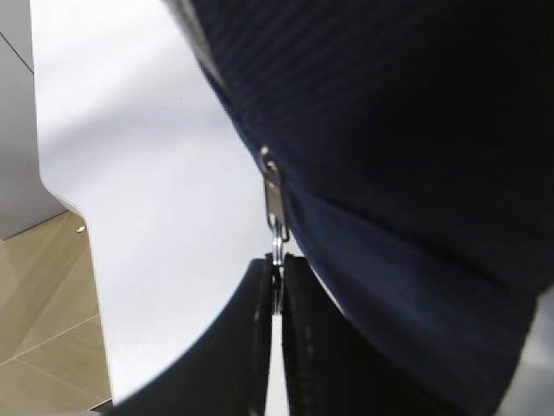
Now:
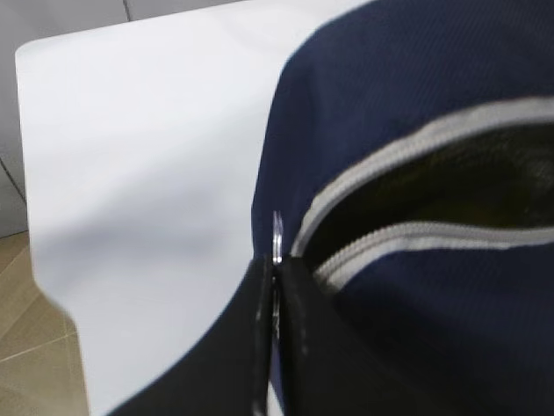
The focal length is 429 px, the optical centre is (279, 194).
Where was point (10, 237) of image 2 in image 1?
hidden
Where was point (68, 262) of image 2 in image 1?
[78, 154]
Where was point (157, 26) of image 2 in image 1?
out of view
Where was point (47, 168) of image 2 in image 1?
[57, 64]
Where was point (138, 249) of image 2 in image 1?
[155, 128]
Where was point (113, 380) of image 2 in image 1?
[128, 277]
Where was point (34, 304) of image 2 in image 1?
hidden
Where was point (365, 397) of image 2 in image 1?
on the gripper
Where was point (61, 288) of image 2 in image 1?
[70, 183]
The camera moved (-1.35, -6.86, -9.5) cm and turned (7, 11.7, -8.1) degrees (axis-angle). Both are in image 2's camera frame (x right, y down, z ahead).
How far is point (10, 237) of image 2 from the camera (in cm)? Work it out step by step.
Same point in image 1: hidden, so can't triangulate
Depth ≈ 129.3 cm
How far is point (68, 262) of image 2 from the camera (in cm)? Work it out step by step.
Same point in image 1: (78, 154)
Lens distortion: small
With the camera's turn undone = (78, 154) rotated by (-7, -11.7, 8.1) degrees = (-34, 167)
Parallax in x = -34 − 68 = -102 px
Pixels from centre = -34 − 279 = -313 px
Depth = (focal length × move right − pixels from centre × move ahead) / parallax = (429 × (-1.35) − (-313) × (-9.5)) / (-102) = (-579.15 − 2973.5) / (-102) = -3552.65 / (-102) = 34.8 cm
